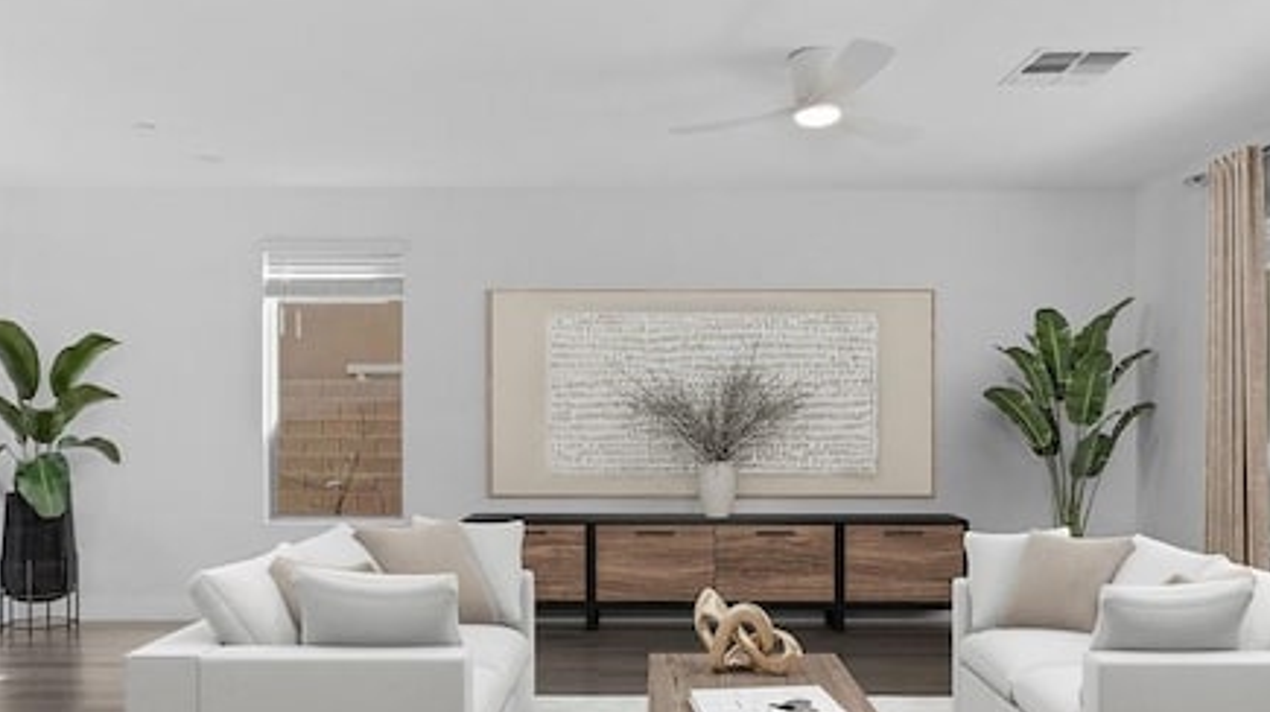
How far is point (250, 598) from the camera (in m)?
3.513
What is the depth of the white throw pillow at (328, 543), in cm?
455.1
